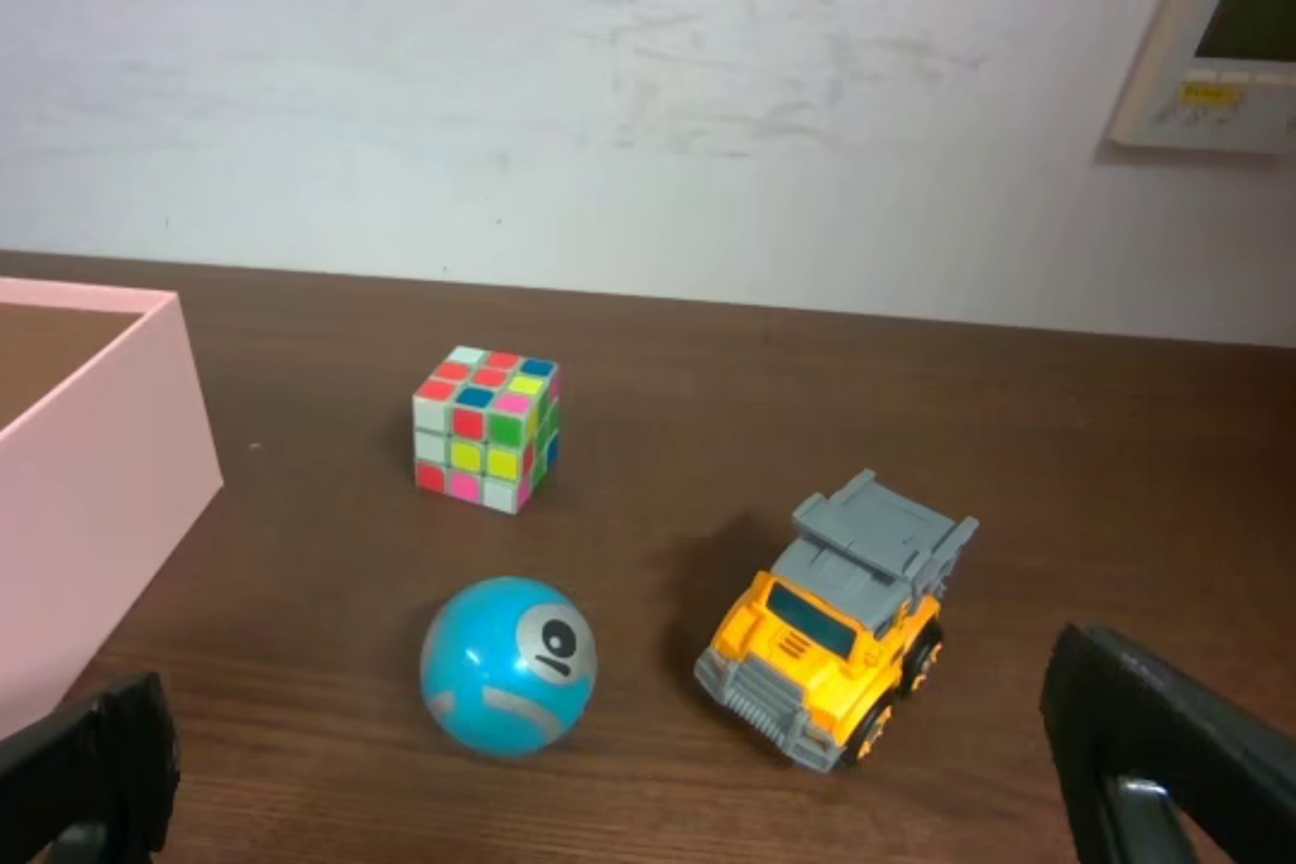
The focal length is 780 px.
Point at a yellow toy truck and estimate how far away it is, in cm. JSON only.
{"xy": [841, 622], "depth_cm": 25.2}
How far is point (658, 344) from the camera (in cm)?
54.5
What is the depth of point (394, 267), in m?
0.614
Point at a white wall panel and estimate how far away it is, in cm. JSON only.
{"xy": [1246, 58], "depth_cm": 48.2}
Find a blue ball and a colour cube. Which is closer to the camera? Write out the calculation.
Blue ball: at (507, 666), depth ≈ 24.2 cm
Colour cube: at (488, 430), depth ≈ 36.1 cm
Depths: 24.2 < 36.1
Closer: blue ball
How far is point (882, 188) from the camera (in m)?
0.553
